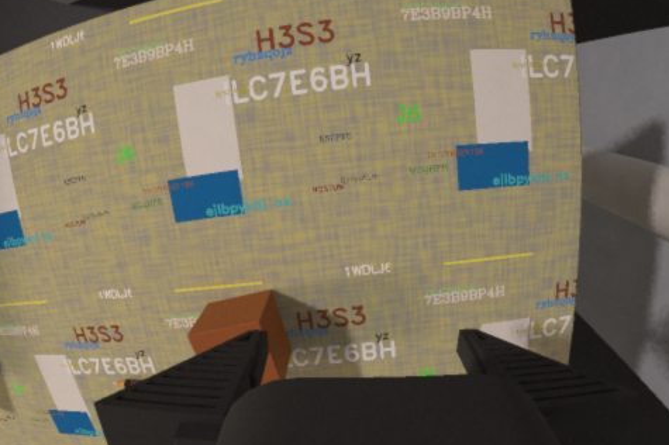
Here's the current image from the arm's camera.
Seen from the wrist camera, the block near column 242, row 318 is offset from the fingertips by 0.062 metres left.
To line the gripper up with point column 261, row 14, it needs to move 0.052 metres left.
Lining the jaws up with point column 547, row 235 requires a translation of 0.127 metres right and 0.001 metres up.
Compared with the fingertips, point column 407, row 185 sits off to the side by 0.033 metres right.
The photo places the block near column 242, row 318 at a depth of 0.247 metres.
